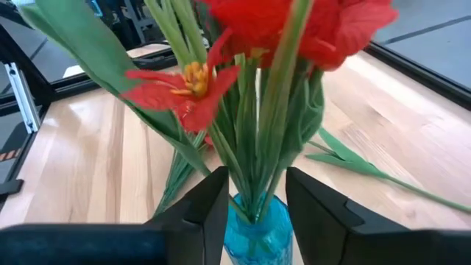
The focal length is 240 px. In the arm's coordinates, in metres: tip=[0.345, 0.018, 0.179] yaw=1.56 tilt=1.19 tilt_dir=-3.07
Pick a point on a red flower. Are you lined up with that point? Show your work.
Red flower: pixel (187, 93)
Where the gripper would land if lowered vertically: (274, 236)
Offset right in the picture ≈ -0.018 m
Offset up in the picture ≈ 0.003 m
Picture right, in the arm's axes = (cos(yaw), sin(yaw)) = (cos(1.56), sin(1.56)) = (0.011, 1.000)
Picture up, in the arm's axes = (-sin(yaw), cos(yaw)) = (-1.000, 0.011)
Move = offset right × picture right + offset up × picture up = -0.018 × (0.011, 1.000) + 0.003 × (-1.000, 0.011) = (-0.003, -0.018) m
New position = tip + move = (0.345, 0.018) + (-0.003, -0.018) = (0.342, 0.000) m
Length of the move = √((-0.003)² + (-0.018)²) = 0.018 m
Lined up (within 0.02 m)? 0.018 < 0.02, so yes
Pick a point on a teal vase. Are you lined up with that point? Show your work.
Teal vase: pixel (259, 242)
Where the gripper would land if lowered vertically: (274, 236)
Offset right in the picture ≈ -0.010 m
Offset up in the picture ≈ -0.003 m
Picture right, in the arm's axes = (cos(yaw), sin(yaw)) = (cos(1.56), sin(1.56)) = (0.011, 1.000)
Picture up, in the arm's axes = (-sin(yaw), cos(yaw)) = (-1.000, 0.011)
Move = offset right × picture right + offset up × picture up = -0.010 × (0.011, 1.000) + (-0.003) × (-1.000, 0.011) = (0.003, -0.010) m
New position = tip + move = (0.345, 0.018) + (0.003, -0.010) = (0.348, 0.008) m
Length of the move = √(0.003² + (-0.010)²) = 0.010 m
Lined up (within 0.02 m)? 0.010 < 0.02, so yes
